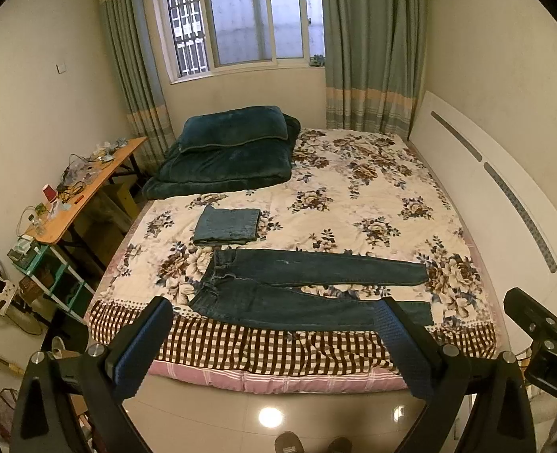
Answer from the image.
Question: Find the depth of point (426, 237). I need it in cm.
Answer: 101.5 cm.

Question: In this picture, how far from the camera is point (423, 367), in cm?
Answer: 7.4 cm.

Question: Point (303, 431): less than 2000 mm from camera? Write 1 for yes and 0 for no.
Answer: 1

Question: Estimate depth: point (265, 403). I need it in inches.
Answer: 36.9 in.

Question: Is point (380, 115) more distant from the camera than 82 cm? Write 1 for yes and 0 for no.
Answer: 1

